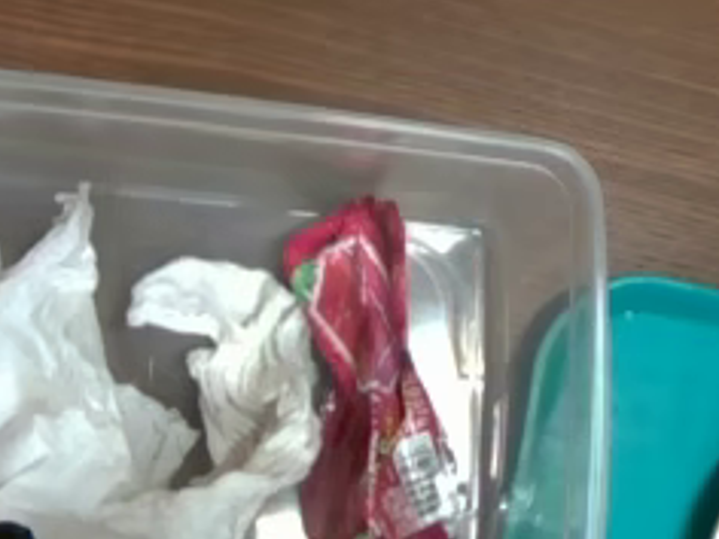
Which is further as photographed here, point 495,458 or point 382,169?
point 495,458

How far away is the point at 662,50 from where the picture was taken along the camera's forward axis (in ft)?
1.407

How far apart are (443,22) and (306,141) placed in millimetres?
140

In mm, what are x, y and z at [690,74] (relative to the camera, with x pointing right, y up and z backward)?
(150, 88, -429)

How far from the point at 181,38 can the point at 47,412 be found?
0.155 metres

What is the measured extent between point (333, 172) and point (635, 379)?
0.524 ft

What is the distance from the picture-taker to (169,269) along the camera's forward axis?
14.33 inches

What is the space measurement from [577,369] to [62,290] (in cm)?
16.8

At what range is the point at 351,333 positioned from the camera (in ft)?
1.191

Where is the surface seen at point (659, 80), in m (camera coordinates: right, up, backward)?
(0.135, 0.085, -0.427)

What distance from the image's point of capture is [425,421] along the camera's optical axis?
368 millimetres

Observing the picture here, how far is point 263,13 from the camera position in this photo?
410 millimetres

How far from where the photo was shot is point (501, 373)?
39.6cm

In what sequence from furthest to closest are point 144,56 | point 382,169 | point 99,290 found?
1. point 144,56
2. point 99,290
3. point 382,169

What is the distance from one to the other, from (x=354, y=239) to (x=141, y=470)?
0.346 ft

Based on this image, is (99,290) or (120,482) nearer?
(120,482)

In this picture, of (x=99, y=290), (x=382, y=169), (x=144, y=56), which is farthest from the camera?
(x=144, y=56)

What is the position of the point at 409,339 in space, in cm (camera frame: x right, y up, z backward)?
(2.1, -2.7, -39.1)

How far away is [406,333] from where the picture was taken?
36.4 cm

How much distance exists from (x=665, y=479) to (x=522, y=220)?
12.6 centimetres

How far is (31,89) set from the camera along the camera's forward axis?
0.981 ft

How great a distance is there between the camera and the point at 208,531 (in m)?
0.339
